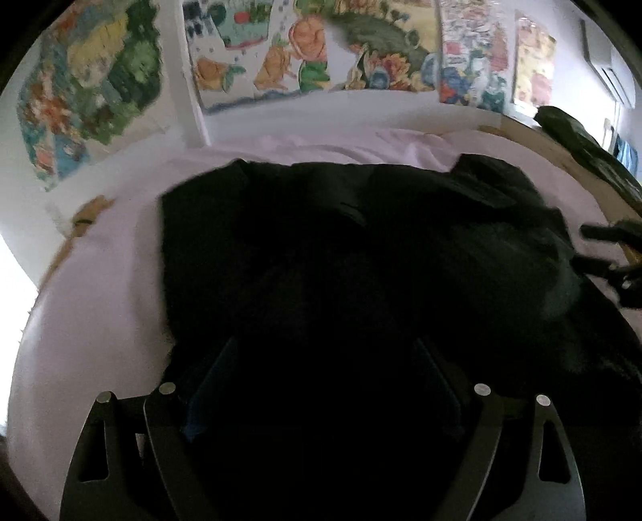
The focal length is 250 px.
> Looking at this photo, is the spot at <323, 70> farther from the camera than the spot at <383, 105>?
nope
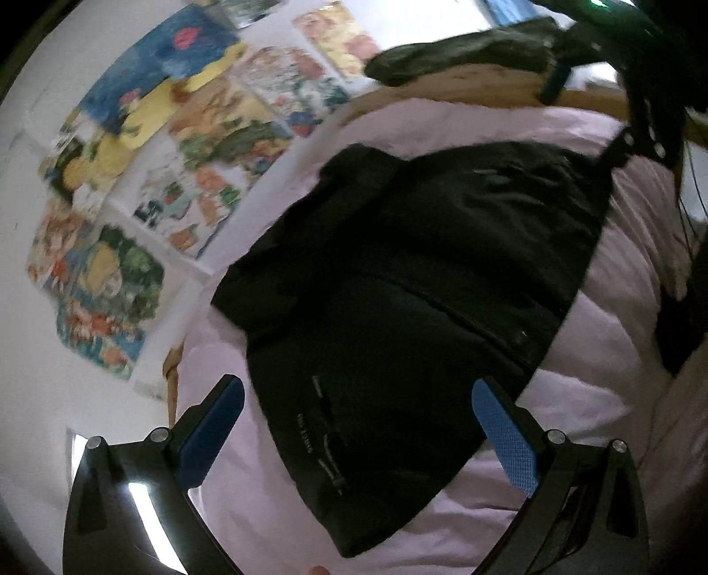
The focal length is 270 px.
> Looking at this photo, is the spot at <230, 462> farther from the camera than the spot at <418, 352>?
yep
